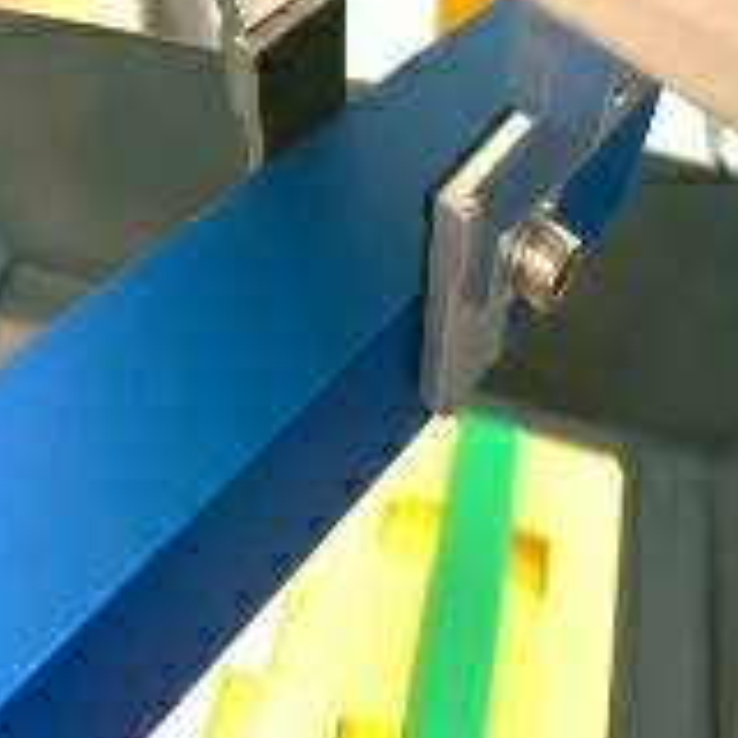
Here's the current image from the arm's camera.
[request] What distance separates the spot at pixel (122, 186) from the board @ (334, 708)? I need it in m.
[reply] 0.316
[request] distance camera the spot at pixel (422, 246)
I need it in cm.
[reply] 11.4
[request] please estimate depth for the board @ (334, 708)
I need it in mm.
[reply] 359
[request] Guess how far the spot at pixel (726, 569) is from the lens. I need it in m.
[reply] 0.449
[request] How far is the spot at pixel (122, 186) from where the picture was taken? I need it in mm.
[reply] 511
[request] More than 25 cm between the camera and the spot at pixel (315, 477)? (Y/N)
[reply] N
